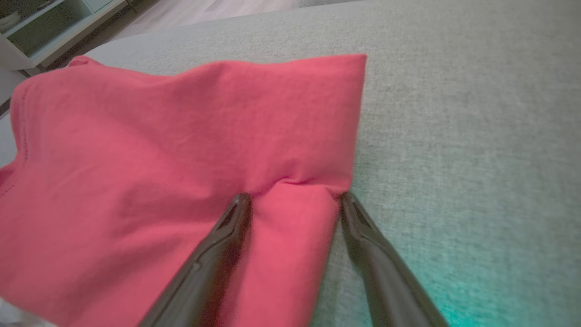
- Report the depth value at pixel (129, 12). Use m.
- 1.81 metres
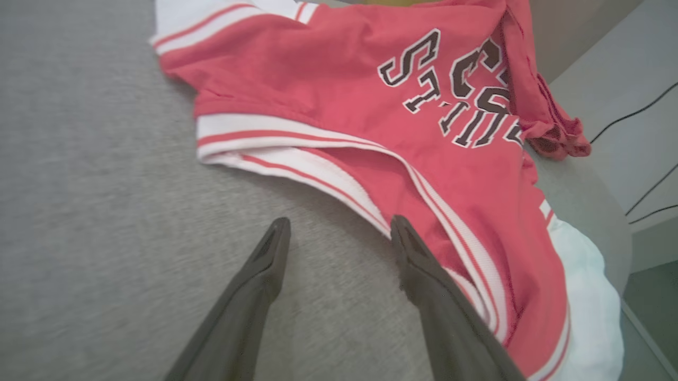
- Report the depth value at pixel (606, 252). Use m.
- 0.25 metres
